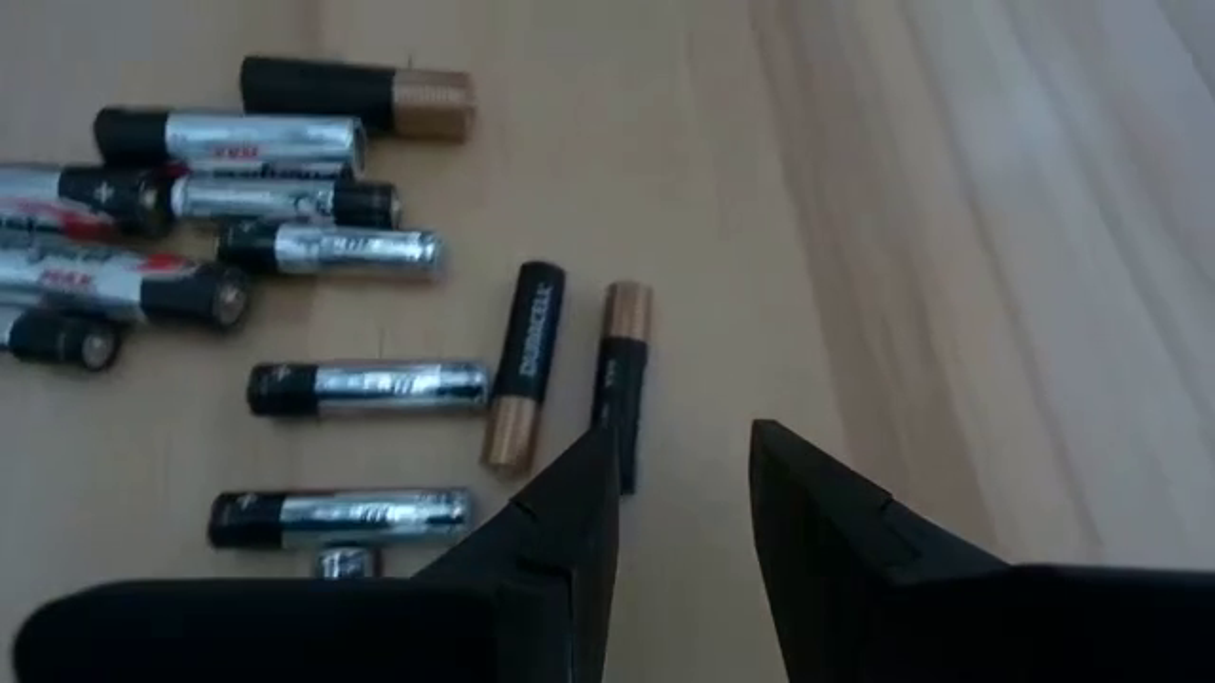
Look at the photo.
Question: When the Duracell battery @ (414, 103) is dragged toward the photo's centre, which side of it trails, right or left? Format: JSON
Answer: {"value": "left"}

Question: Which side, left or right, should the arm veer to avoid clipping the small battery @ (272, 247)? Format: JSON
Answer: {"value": "right"}

